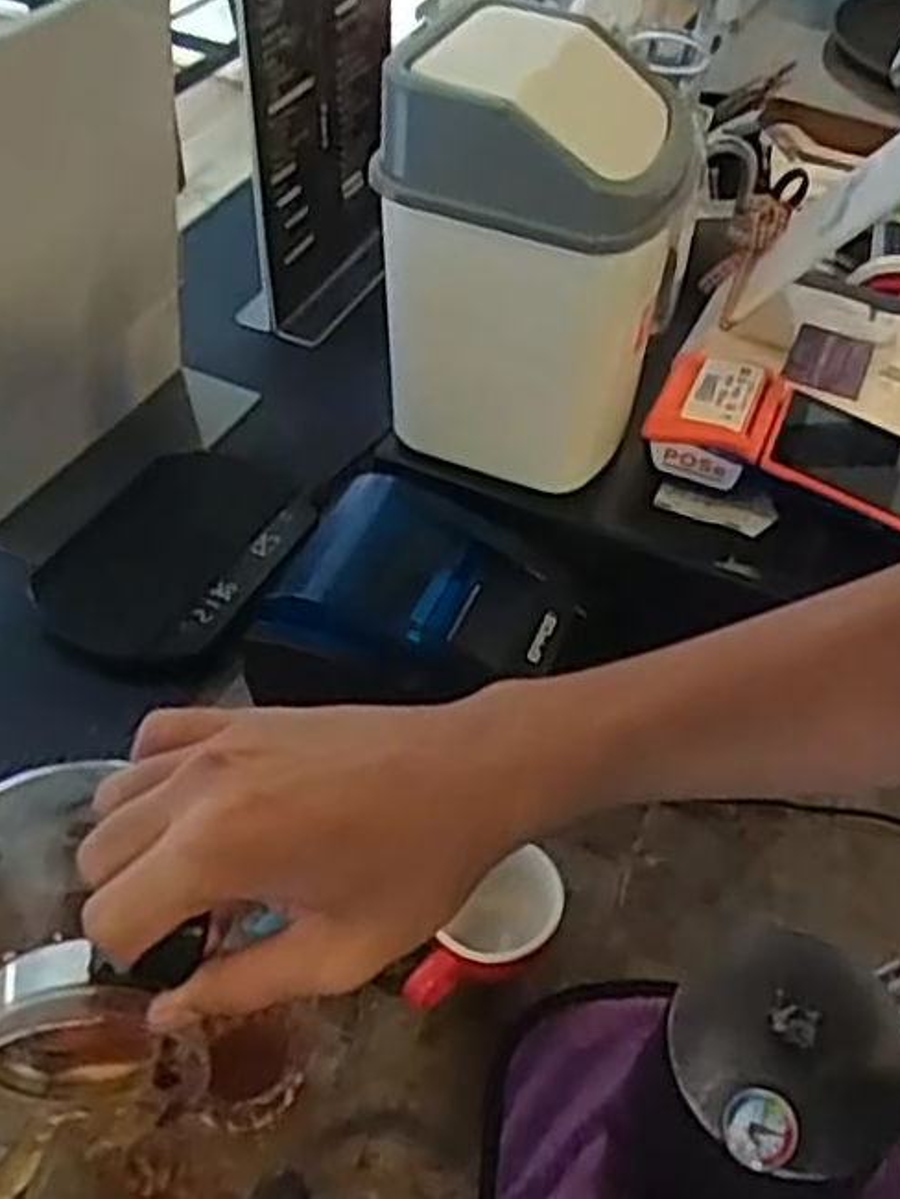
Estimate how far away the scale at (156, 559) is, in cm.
69.9
